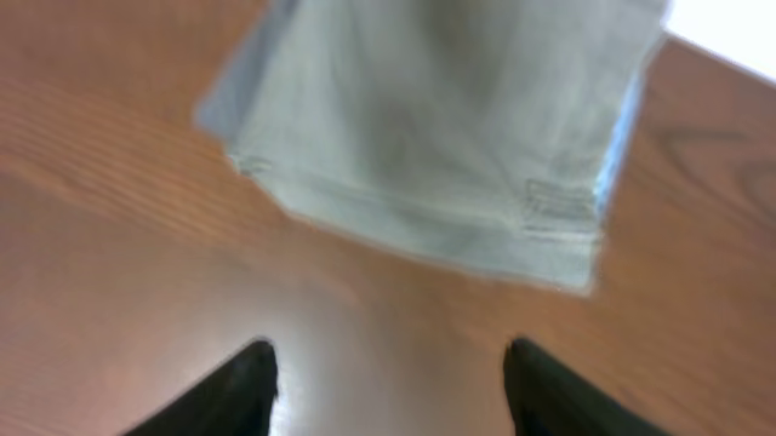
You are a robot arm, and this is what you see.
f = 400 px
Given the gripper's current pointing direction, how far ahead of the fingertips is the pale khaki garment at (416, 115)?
22.9 centimeters
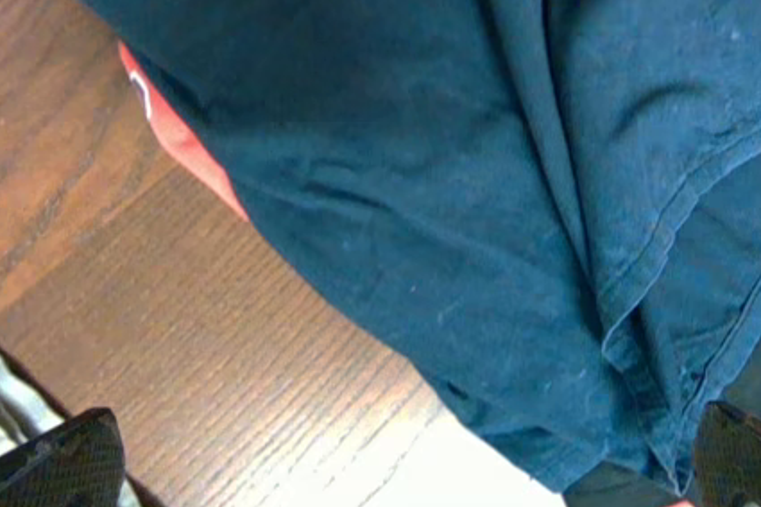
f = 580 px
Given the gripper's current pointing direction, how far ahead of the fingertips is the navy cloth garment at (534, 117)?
14.3 centimeters
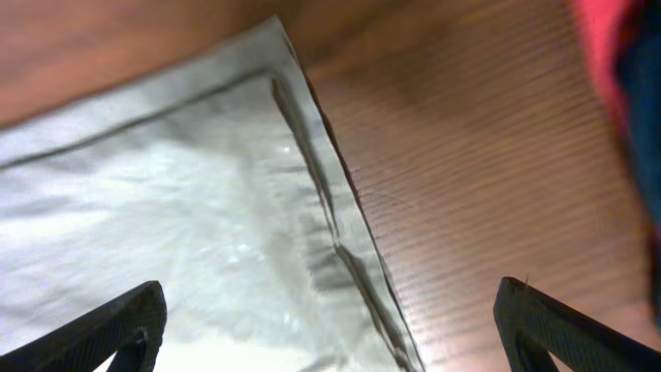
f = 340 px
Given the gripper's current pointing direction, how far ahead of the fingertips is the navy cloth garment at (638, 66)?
5.8 centimeters
